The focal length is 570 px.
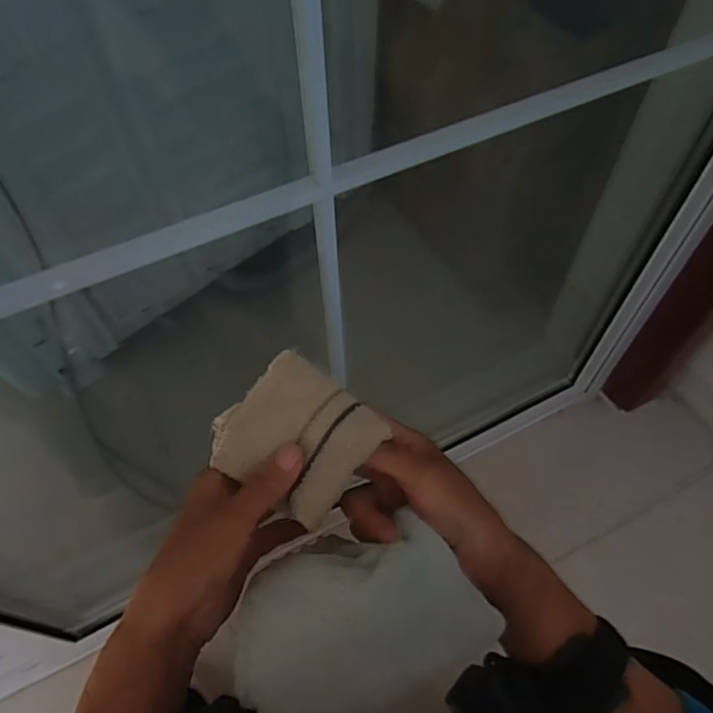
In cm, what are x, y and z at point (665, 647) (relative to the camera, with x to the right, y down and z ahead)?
(42.3, 39.8, 77.9)

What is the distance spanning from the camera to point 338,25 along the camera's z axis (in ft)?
2.775

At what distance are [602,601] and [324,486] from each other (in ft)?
2.293

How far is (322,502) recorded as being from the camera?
32.8 cm

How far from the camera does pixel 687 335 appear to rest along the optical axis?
77.5 centimetres

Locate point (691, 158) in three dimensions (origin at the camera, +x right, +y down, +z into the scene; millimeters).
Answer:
(328, -194, 557)

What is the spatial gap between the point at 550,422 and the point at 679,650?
0.355m

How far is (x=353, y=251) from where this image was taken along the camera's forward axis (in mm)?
1150

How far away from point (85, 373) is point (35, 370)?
8.3 cm

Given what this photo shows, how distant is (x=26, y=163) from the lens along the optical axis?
614 mm

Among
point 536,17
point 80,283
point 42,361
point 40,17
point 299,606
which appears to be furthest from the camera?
point 42,361

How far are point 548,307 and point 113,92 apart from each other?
2.254 ft

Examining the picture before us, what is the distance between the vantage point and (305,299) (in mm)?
991

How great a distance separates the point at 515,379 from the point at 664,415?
23.0 cm

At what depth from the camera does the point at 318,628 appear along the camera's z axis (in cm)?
28.1

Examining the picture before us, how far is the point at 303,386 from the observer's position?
0.352m

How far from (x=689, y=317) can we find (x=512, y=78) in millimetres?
384

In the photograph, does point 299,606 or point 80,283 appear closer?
point 299,606

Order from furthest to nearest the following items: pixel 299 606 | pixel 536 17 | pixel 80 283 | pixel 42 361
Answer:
pixel 42 361, pixel 536 17, pixel 80 283, pixel 299 606

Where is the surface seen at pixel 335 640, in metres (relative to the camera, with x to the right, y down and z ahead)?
(-0.010, 0.139, 0.279)

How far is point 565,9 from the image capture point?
1.954 ft

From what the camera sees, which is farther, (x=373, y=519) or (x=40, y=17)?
(x=40, y=17)
